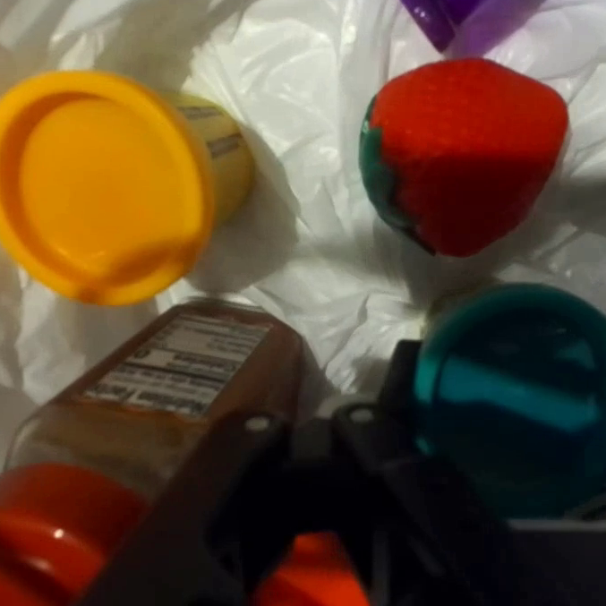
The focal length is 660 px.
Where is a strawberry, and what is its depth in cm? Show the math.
Location: (472, 154)
Opposite edges: (414, 242), (494, 63)
Apparent span = √((494 - 414)² + (242 - 63)²) = 196 px
True span ≈ 4.5 cm
Distance from the camera = focal length · true span / apparent span = 660 · 4.5 / 196 = 15.2 cm
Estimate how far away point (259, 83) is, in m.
0.180
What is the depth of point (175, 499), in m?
0.099
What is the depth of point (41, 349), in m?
0.157
